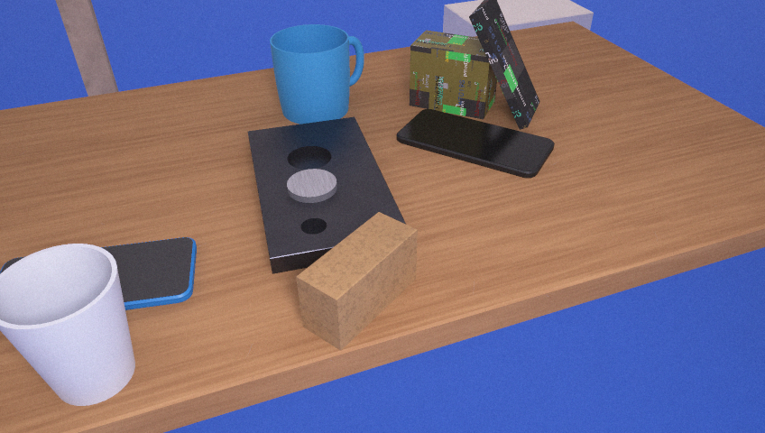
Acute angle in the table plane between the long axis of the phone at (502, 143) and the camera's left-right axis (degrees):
30
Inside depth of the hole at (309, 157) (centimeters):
0.9
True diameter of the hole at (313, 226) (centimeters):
2.2
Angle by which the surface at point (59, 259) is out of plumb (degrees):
8
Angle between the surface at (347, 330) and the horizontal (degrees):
90
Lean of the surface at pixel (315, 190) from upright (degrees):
90
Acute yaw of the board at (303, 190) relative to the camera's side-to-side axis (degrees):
75
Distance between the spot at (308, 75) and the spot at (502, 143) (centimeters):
22.1
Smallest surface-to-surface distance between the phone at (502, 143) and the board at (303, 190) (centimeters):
3.9
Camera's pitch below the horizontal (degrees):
38
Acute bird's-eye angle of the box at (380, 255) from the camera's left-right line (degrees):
52
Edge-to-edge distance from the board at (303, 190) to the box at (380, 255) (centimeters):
0.8
